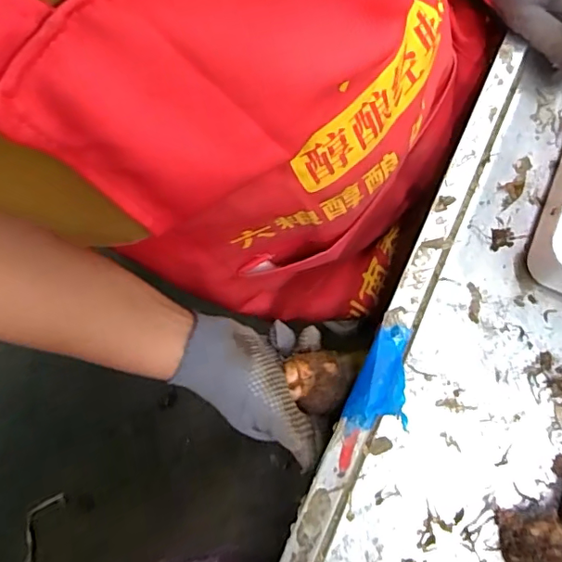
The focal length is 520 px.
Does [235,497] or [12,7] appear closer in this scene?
[12,7]

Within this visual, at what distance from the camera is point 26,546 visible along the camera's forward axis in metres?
1.180

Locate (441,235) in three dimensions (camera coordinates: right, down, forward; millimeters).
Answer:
(117, -34, 362)

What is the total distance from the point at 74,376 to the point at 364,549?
0.987 m

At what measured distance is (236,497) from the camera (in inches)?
43.92

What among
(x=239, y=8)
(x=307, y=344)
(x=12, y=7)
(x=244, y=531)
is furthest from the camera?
(x=244, y=531)

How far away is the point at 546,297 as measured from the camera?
1.212 feet

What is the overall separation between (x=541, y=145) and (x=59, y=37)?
0.360 metres

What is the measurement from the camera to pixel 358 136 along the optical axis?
29.2 centimetres

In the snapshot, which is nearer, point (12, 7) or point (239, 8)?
point (12, 7)

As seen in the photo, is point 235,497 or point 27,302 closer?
point 27,302

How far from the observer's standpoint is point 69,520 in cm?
117.8

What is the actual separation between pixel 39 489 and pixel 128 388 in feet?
0.847

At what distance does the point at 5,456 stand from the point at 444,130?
1181 millimetres

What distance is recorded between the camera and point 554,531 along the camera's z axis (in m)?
0.318

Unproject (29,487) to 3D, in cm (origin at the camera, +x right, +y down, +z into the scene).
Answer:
(-50.6, 41.5, 120.9)

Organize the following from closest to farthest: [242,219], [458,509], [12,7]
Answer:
[12,7] < [242,219] < [458,509]

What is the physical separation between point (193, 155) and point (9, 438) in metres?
1.224

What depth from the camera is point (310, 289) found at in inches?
20.57

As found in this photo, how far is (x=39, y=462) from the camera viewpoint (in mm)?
1214

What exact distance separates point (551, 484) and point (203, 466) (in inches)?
34.89

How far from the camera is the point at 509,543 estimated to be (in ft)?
1.089

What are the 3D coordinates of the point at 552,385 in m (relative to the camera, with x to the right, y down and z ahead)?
(0.195, 0.074, 0.361)
